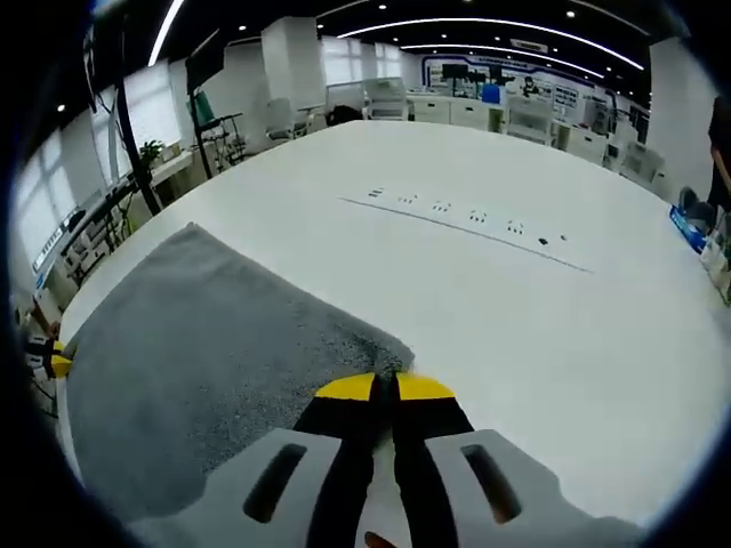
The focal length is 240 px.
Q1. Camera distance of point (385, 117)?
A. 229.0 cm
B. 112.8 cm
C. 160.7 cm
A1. A

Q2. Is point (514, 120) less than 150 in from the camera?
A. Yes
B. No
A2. A

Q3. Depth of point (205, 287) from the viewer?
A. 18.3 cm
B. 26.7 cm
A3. A

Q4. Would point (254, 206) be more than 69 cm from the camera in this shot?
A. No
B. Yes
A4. A

